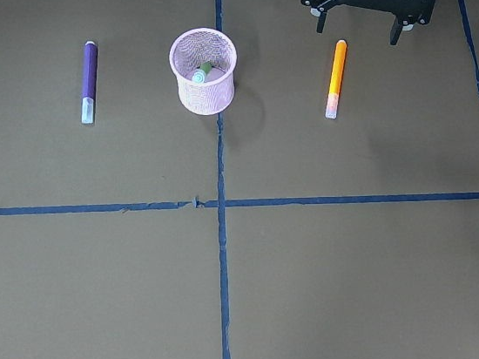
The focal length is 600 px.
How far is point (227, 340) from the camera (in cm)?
76.1
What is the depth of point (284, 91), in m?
0.908
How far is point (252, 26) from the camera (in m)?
0.957
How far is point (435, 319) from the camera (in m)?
0.784
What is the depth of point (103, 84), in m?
0.899
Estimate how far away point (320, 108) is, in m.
0.898
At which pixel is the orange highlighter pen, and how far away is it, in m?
(340, 57), 0.931 m
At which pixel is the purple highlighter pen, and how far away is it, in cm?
(90, 78), 89.4 cm
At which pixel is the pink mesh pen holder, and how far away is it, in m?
(204, 59), 0.901 m
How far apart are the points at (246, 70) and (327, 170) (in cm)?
20.2
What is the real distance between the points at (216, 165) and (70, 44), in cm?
30.2
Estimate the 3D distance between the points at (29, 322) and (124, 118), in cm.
30.3
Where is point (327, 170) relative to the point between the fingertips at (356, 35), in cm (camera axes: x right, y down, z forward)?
-2.3, 17.5, 11.6
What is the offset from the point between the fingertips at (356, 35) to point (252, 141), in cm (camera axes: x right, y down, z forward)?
-13.1, 13.4, 13.0
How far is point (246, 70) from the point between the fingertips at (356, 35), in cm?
23.0
